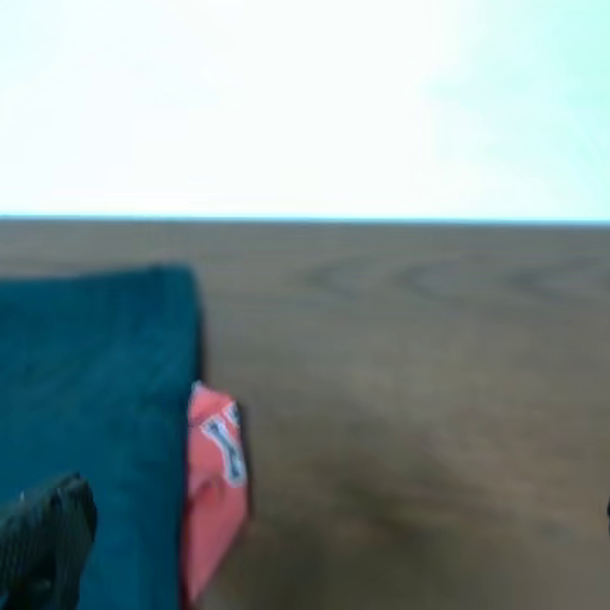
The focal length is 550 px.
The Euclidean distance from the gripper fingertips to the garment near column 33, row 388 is thirty-five centimetres.
